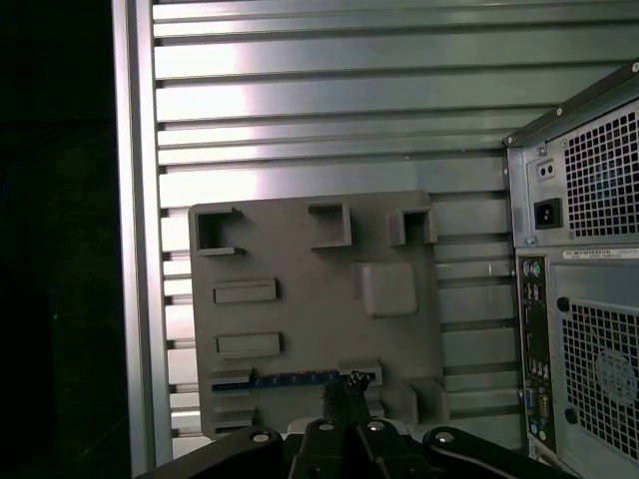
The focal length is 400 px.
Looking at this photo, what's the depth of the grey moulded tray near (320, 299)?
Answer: 35.1 cm.
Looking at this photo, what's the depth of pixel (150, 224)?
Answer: 35.6 cm.
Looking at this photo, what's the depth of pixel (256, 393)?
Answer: 34.7 cm.
